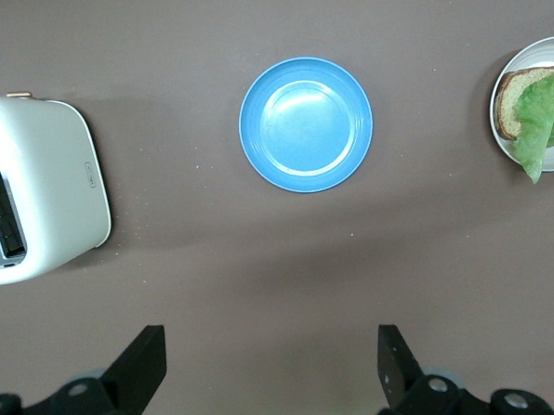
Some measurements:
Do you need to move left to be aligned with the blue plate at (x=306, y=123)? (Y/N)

N

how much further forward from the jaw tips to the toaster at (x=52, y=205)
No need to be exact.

27 centimeters

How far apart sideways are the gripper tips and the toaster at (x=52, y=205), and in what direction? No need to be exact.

29 centimeters left

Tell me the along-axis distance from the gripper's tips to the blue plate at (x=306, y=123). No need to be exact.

40 centimeters

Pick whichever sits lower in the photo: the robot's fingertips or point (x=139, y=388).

point (x=139, y=388)

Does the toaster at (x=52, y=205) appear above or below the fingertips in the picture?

above

